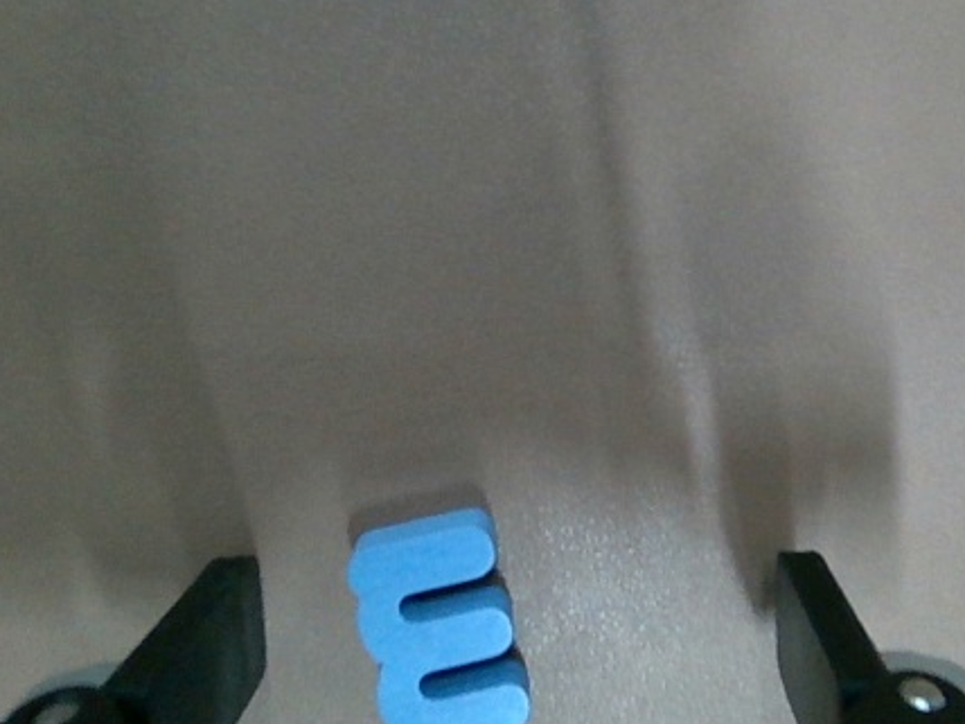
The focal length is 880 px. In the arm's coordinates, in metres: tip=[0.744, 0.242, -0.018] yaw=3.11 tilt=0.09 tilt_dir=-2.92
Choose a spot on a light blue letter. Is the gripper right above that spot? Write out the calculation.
Light blue letter: at (440, 630)
Where the gripper would land: (522, 567)
Error right in the picture ≈ -0.014 m
Error up in the picture ≈ 0.001 m
Picture right, in the arm's axes = (cos(yaw), sin(yaw)) = (cos(3.11), sin(3.11)) = (-1.000, 0.032)
Picture up, in the arm's axes = (-sin(yaw), cos(yaw)) = (-0.032, -1.000)
Move = error right · picture right + error up · picture up = -0.014 · (-1.000, 0.032) + 0.001 · (-0.032, -1.000) = (0.014, -0.001) m
New position = tip + move = (0.744, 0.242) + (0.014, -0.001) = (0.758, 0.241) m
Distance to move = √(0.014² + (-0.001)²) = 0.014 m
Lined up (within 0.02 m)? 0.014 < 0.02, so yes
